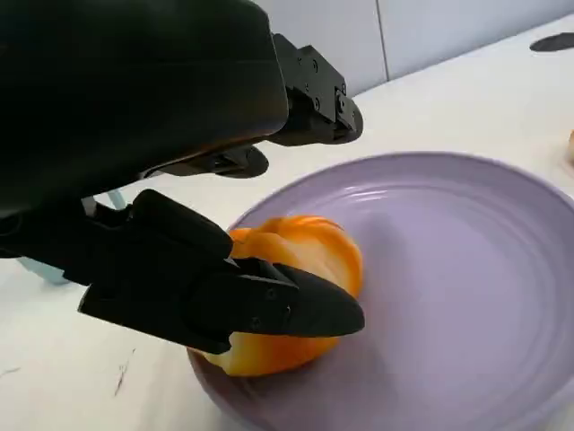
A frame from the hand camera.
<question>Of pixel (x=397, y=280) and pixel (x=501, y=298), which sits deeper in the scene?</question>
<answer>Pixel (x=397, y=280).</answer>
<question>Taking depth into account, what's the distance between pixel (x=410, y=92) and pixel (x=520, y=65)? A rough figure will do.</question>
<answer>125 millimeters.</answer>
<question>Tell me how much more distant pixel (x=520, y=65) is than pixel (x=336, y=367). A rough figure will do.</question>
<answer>248 millimeters.</answer>
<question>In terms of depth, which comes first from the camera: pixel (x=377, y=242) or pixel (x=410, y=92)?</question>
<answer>Pixel (x=377, y=242).</answer>
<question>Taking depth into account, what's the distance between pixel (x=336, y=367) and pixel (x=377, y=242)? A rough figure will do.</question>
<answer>89 millimeters.</answer>
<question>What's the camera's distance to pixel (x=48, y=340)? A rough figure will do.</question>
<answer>255 millimeters.</answer>
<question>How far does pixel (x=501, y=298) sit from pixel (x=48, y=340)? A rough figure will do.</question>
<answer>294 millimeters.</answer>
